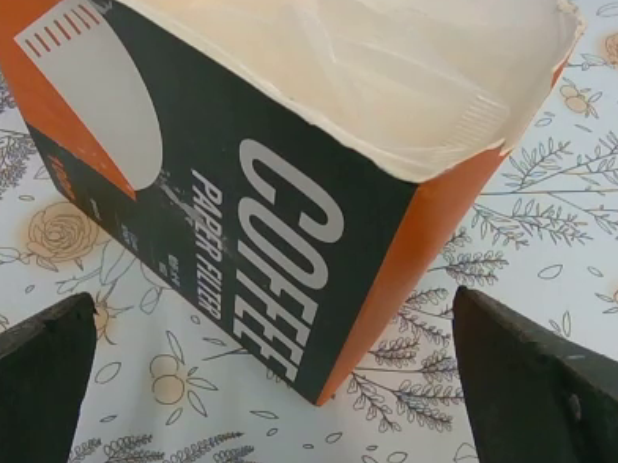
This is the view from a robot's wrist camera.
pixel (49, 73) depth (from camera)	6.1 in
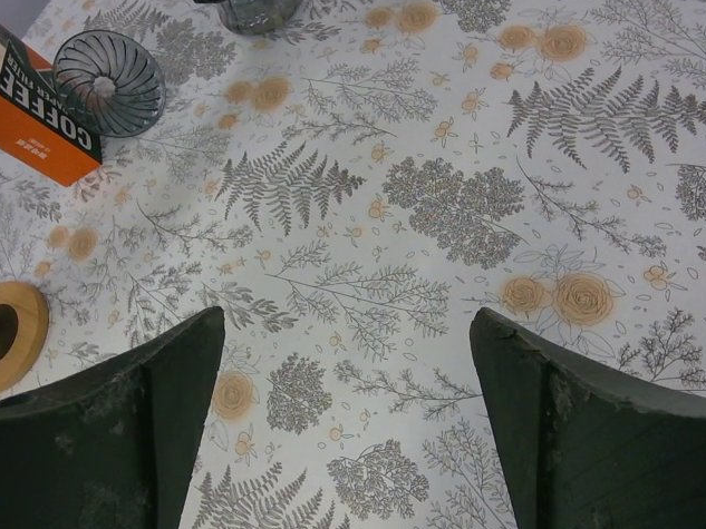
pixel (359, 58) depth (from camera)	17.8 in
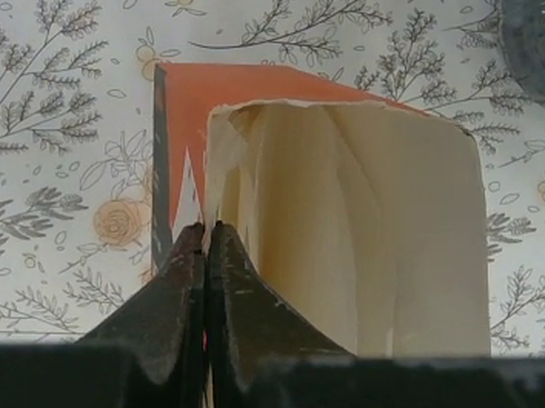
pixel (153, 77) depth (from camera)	12.7 in
